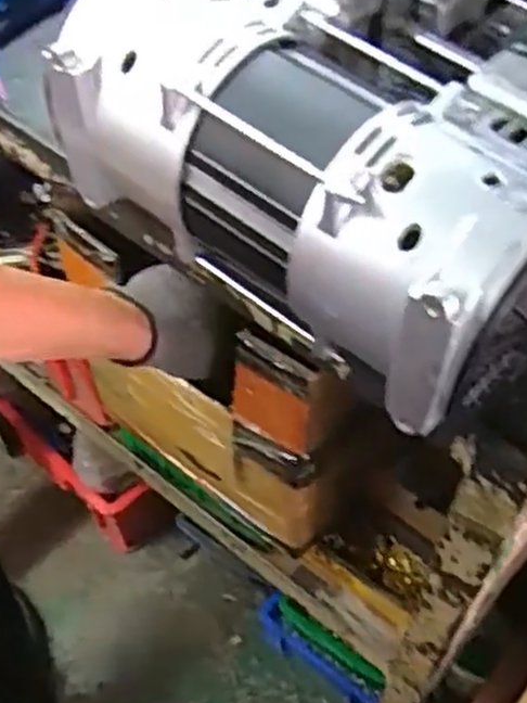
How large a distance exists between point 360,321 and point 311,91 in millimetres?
120

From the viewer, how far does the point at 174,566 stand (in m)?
1.18

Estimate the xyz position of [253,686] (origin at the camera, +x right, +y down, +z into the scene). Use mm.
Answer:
(-14, 466, 1073)

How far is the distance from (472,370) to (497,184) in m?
0.08

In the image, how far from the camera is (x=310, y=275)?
1.333ft

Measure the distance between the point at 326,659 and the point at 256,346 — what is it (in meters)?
0.62

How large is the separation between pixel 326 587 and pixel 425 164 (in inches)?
20.97

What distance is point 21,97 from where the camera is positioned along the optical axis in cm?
66.3

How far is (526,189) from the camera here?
372 millimetres

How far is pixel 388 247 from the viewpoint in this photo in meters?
0.38

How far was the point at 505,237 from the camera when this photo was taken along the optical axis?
14.10 inches

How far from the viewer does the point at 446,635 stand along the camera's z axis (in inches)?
23.84

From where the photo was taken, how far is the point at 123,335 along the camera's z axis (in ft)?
1.78

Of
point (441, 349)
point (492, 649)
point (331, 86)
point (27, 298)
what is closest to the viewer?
point (441, 349)

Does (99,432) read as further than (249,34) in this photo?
Yes

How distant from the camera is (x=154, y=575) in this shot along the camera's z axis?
118.1cm

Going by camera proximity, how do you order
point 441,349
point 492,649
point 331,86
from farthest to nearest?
1. point 492,649
2. point 331,86
3. point 441,349

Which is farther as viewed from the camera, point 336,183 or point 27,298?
point 27,298

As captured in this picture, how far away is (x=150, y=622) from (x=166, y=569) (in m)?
0.08

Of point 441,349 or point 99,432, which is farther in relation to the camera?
point 99,432

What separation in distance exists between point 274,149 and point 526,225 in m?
0.12

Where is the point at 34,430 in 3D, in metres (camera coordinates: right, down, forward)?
(-0.330, 0.119, 1.185)

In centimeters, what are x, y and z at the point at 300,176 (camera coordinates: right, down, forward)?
(1.9, -8.0, 39.3)
